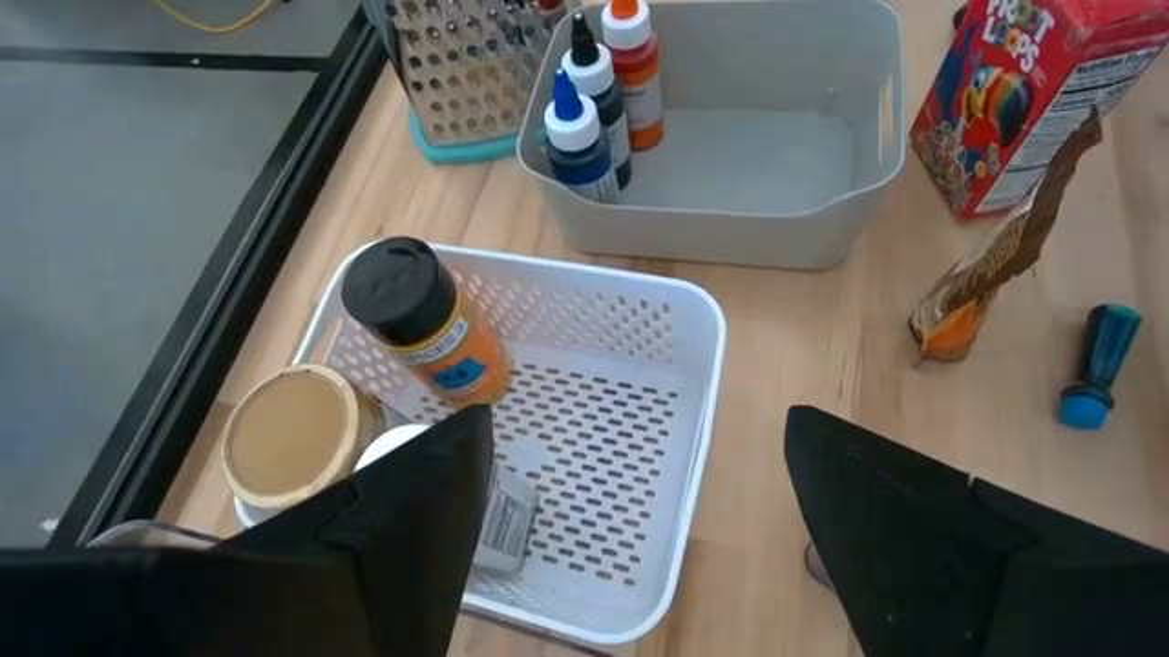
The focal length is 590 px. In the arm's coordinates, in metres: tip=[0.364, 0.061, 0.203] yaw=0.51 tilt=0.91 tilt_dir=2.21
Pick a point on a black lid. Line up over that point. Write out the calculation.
Black lid: pixel (424, 325)
Spot straight below the gripper: (687, 593)
Gap right in the image ≈ -0.100 m
Gap up in the image ≈ 0.097 m
Image right, in the arm's axes = (cos(yaw), sin(yaw)) = (cos(0.51), sin(0.51)) = (0.873, 0.488)
Image up, in the arm's axes = (-sin(yaw), cos(yaw)) = (-0.488, 0.873)
Move = gap right × image right + gap up × image up = -0.100 × (0.873, 0.488) + 0.097 × (-0.488, 0.873) = (-0.135, 0.036) m
Target = tip + move = (0.364, 0.061) + (-0.135, 0.036) = (0.229, 0.097) m
Distance to move = √((-0.135)² + 0.036²) = 0.140 m
Lined up before moving (within 0.02 m)? 0.140 ≥ 0.02, so no
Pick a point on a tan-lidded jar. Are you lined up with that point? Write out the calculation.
Tan-lidded jar: pixel (289, 435)
Spot straight below the gripper: (687, 593)
Gap right in the image ≈ -0.144 m
Gap up in the image ≈ 0.045 m
Image right, in the arm's axes = (cos(yaw), sin(yaw)) = (cos(0.51), sin(0.51)) = (0.873, 0.488)
Image up, in the arm's axes = (-sin(yaw), cos(yaw)) = (-0.488, 0.873)
Move = gap right × image right + gap up × image up = -0.144 × (0.873, 0.488) + 0.045 × (-0.488, 0.873) = (-0.148, -0.031) m
Target = tip + move = (0.364, 0.061) + (-0.148, -0.031) = (0.216, 0.030) m
Distance to move = √((-0.148)² + (-0.031)²) = 0.151 m
Lined up (within 0.02 m)? 0.151 ≥ 0.02, so no
